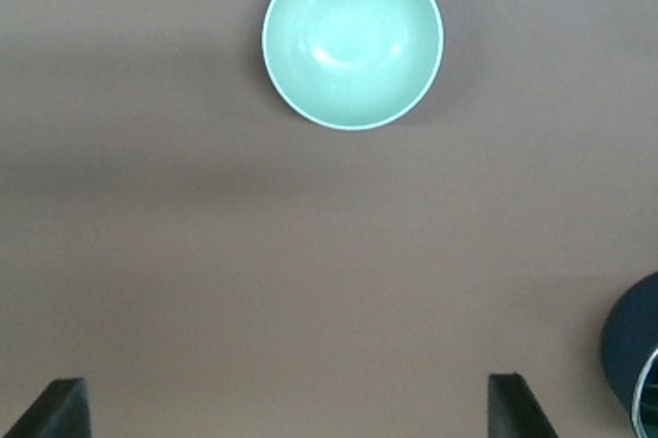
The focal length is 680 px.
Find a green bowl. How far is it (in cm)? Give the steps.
Location: (353, 32)
Edges: (262, 40), (442, 40)
Span in the image = 442 - 262 = 180 px
Actual span ≈ 13.7 cm
Depth = focal length · actual span / span in the image = 680 · 13.7 / 180 = 51.8 cm
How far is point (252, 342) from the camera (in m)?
0.629
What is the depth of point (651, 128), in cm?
57.8
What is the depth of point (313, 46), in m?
0.554
